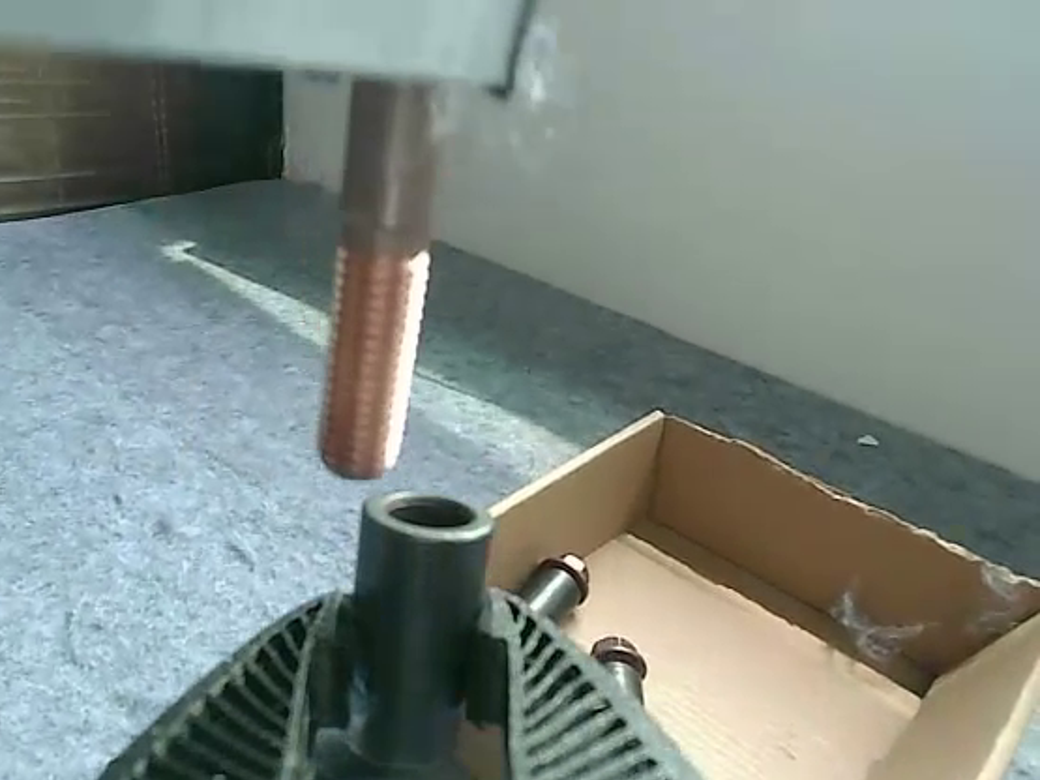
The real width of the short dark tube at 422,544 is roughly 0.6 inches.
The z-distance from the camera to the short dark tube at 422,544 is 4.0 inches.
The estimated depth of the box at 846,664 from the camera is 11.6 inches.
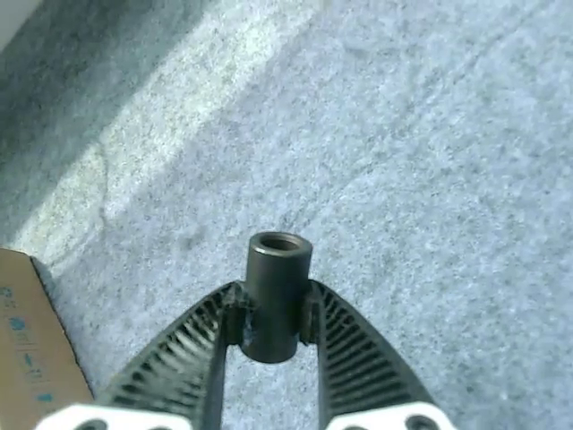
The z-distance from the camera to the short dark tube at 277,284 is 4.1 inches.
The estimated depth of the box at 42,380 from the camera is 7.6 inches.
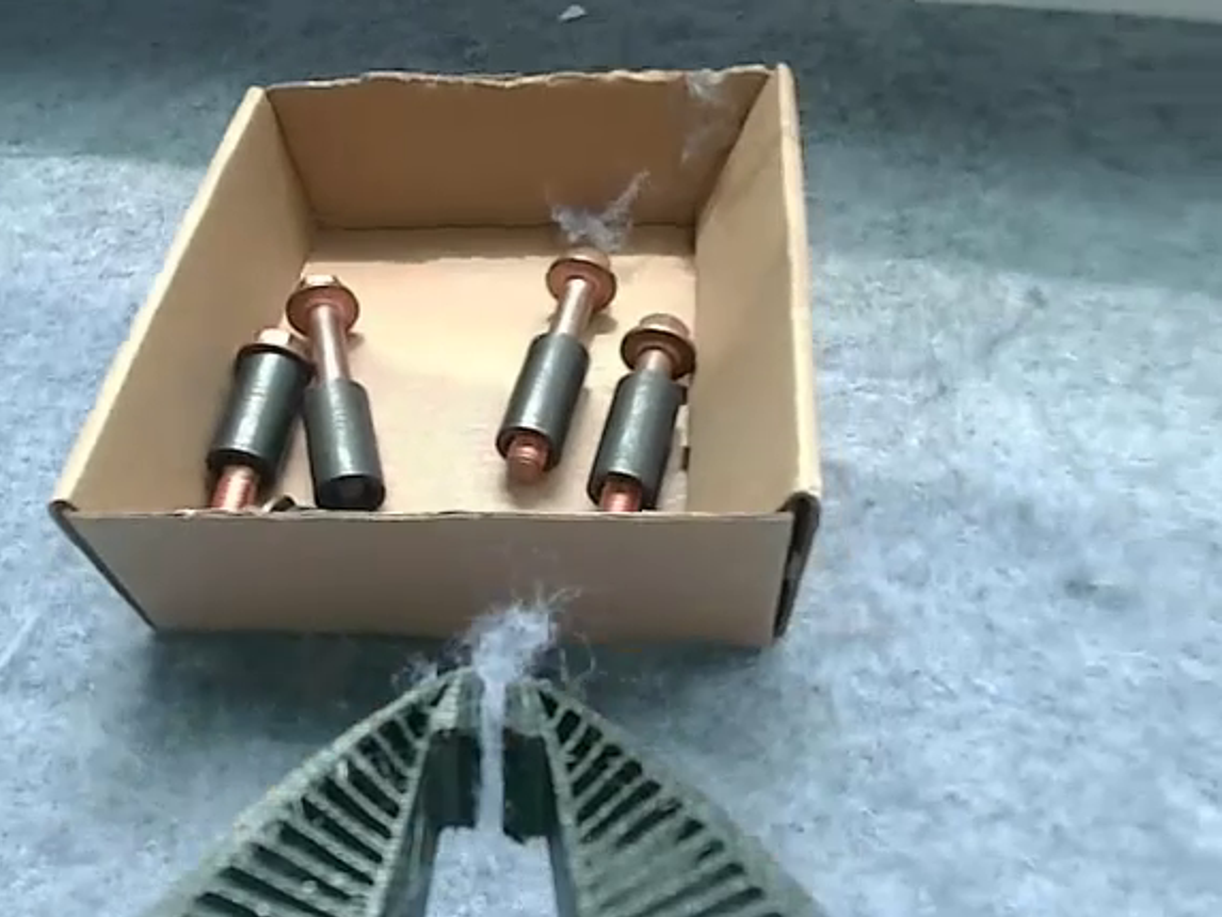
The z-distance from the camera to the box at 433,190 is 11.4 inches.
